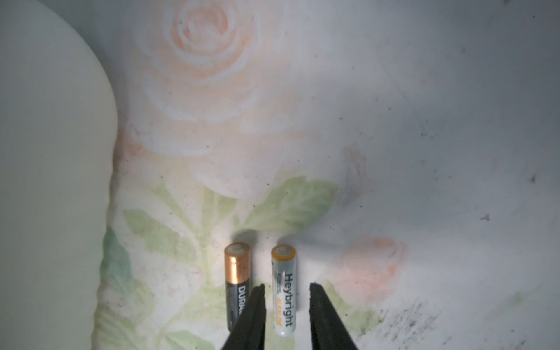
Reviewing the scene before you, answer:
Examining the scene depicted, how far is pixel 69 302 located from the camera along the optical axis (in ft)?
0.302

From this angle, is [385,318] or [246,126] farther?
[385,318]

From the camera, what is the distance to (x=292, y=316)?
0.114m

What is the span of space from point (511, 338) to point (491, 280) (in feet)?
0.170

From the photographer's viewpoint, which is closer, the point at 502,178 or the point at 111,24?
the point at 111,24

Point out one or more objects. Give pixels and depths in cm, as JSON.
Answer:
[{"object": "black-and-gold battery", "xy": [236, 273], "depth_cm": 10.5}]

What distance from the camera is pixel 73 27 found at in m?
0.091

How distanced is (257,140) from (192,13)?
0.061 meters

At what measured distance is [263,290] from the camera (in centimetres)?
9.1

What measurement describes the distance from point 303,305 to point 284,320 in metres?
0.019

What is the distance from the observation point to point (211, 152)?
0.343 ft

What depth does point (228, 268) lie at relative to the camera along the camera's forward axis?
0.346ft

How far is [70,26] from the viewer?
0.091 metres

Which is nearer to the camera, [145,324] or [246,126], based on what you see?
[246,126]

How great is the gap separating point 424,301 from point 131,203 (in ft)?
0.619

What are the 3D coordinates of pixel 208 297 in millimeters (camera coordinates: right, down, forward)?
(-46, 69, 123)

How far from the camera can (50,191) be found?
68 mm

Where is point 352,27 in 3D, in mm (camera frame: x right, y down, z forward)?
(34, -68, 94)
